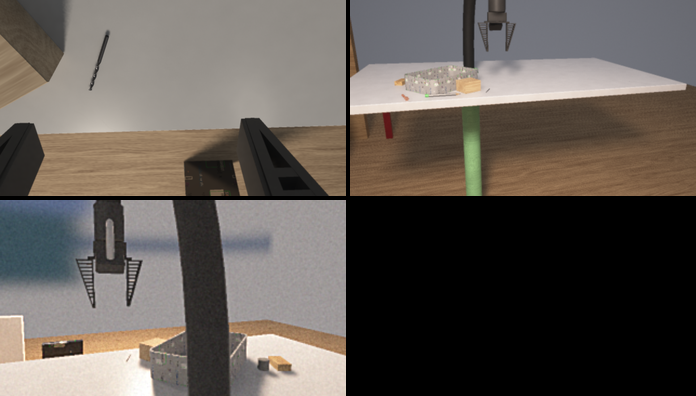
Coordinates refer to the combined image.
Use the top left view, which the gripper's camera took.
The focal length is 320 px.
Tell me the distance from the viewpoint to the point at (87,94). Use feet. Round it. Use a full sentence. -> The distance from the camera to the point at (87,94) is 1 foot.
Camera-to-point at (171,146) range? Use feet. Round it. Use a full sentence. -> The depth of the point at (171,146) is 5 feet.
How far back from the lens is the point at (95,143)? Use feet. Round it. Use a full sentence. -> In this image, the depth of the point at (95,143) is roughly 5 feet.
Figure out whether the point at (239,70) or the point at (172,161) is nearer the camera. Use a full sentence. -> Of the point at (172,161) and the point at (239,70), the shallower in depth is the point at (239,70).
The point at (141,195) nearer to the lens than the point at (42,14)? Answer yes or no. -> No
